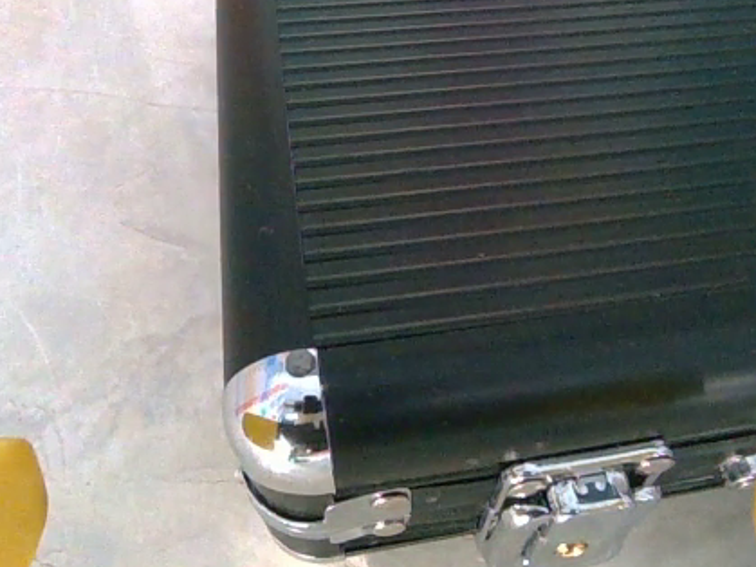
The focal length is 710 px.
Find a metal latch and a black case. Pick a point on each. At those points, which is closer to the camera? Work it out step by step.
Metal latch: pixel (562, 513), depth ≈ 10.3 cm
Black case: pixel (603, 85), depth ≈ 13.3 cm
Compare the depths: 10.3 < 13.3
Closer to the camera: metal latch
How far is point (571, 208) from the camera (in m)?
0.115
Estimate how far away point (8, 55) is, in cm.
23.9
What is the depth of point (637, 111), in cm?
12.9
